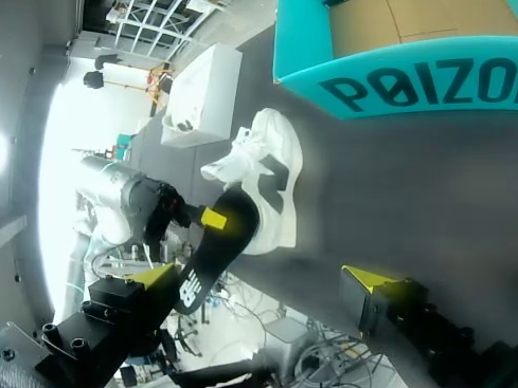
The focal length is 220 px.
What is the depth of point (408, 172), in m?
0.268
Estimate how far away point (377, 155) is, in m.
0.306
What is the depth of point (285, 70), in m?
0.271
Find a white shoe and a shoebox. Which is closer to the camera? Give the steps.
White shoe: pixel (263, 162), depth: about 39.9 cm
Shoebox: pixel (397, 22), depth: about 25.1 cm
Depths: 25.1 < 39.9
Closer: shoebox
